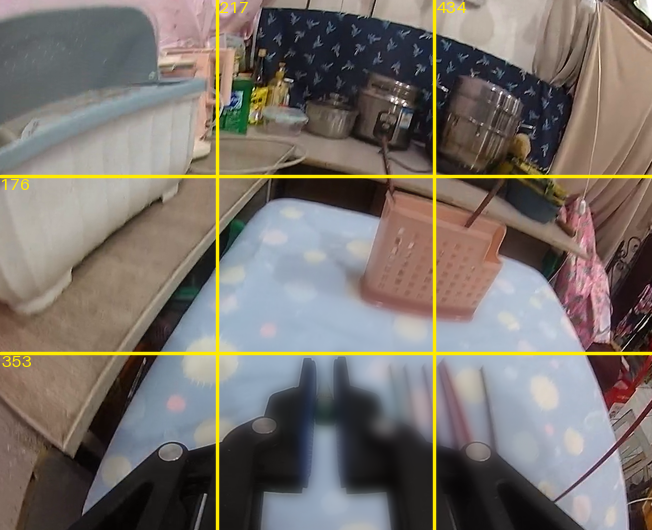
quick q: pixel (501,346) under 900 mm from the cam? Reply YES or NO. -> YES.
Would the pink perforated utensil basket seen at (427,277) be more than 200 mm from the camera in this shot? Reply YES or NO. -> YES.
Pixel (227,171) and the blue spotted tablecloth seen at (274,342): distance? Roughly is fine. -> About 356 mm.
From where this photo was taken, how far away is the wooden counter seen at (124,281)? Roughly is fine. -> About 280 mm.
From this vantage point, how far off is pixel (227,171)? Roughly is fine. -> About 540 mm.
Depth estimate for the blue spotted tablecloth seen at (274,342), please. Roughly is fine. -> About 340 mm.
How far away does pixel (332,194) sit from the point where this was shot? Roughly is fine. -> About 952 mm.
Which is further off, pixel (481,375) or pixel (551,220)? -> Pixel (551,220).
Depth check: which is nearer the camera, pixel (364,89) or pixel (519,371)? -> Pixel (519,371).
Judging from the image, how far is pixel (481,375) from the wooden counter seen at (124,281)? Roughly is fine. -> About 450 mm.
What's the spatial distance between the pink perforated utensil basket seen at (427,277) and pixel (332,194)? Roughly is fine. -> About 617 mm.
